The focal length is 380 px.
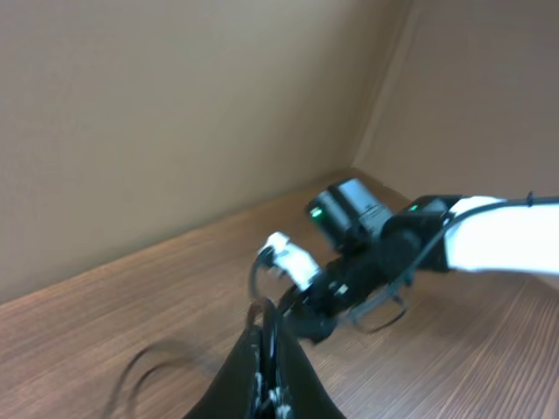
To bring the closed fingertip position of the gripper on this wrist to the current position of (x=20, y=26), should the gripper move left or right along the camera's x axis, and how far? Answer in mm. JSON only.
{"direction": "left", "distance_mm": 267}

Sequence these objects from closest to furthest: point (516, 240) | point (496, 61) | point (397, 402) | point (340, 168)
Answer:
point (516, 240), point (397, 402), point (496, 61), point (340, 168)

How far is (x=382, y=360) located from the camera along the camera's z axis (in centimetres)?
58.7

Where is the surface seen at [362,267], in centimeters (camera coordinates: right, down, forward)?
(9.0, 6.3, 41.3)

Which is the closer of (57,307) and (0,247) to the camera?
(0,247)

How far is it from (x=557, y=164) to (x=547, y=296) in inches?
10.84

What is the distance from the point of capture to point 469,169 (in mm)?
897

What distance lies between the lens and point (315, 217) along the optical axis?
0.441 meters

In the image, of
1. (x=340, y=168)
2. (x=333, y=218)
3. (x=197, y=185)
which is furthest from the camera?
(x=340, y=168)

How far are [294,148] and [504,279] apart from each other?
0.538 meters

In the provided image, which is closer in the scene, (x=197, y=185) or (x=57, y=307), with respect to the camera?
(x=57, y=307)

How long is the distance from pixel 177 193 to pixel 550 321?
753 mm

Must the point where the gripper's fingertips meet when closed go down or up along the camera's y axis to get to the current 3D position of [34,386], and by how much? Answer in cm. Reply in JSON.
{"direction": "down", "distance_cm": 18.3}

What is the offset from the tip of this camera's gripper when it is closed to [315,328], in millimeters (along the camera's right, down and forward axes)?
(43, 103, 339)

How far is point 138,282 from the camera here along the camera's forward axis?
0.609m

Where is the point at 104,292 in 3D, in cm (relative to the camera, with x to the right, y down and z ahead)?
(-27.3, 13.0, 57.9)

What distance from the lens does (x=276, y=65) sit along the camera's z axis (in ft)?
2.227

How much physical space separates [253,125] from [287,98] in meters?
0.092

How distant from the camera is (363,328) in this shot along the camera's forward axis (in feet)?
2.068

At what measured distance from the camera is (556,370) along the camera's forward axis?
25.20 inches

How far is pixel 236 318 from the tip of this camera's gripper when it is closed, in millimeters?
522

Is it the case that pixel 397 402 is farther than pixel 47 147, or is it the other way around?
pixel 397 402

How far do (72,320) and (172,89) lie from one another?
0.366m

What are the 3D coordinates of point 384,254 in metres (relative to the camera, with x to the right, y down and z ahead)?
(0.107, 0.046, 0.386)

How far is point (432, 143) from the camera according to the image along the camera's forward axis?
0.943 meters

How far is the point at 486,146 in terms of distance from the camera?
2.809 ft

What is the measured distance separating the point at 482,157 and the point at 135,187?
750 mm
